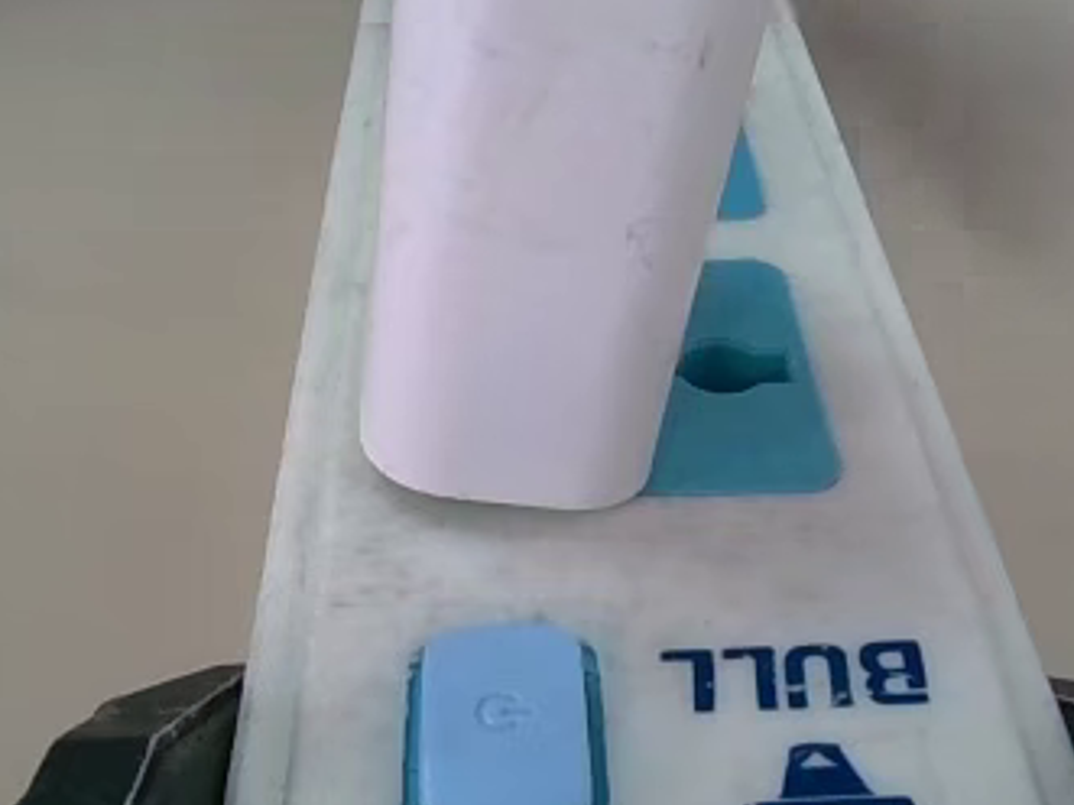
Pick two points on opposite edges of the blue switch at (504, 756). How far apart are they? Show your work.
Physical span: about 1.2 cm
Opposite edges: (403, 756), (601, 756)
Apparent span = 601 - 403 = 198 px
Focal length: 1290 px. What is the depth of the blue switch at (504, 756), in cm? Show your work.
Depth = focal length * physical span / apparent span = 1290 * 1.2 / 198 = 7.8 cm
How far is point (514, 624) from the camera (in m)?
0.090
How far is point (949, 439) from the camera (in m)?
0.104
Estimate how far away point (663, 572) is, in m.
0.095
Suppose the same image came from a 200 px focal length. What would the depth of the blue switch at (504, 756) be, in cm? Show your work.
Depth = focal length * physical span / apparent span = 200 * 1.2 / 198 = 1.2 cm
